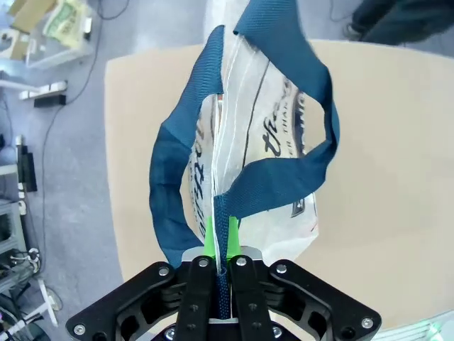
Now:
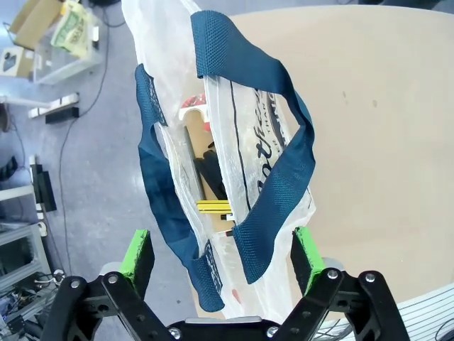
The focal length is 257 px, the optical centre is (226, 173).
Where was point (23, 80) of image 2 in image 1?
[16, 63]
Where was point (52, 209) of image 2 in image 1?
[33, 190]
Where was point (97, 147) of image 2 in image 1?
[79, 136]
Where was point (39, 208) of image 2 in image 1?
[21, 187]
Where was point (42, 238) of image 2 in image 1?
[21, 216]
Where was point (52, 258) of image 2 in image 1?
[28, 237]
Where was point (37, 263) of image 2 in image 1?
[14, 240]
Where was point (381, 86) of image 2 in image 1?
[319, 131]
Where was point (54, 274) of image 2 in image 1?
[29, 252]
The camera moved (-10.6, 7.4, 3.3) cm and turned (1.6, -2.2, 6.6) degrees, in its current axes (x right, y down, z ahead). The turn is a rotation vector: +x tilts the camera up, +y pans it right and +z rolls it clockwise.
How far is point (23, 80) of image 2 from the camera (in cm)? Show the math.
In image 1: (16, 63)
Lens distortion: too large to triangulate
Estimated depth: about 154.1 cm
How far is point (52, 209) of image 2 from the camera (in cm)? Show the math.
In image 1: (33, 190)
Lens distortion: too large to triangulate
Estimated depth: about 159.7 cm
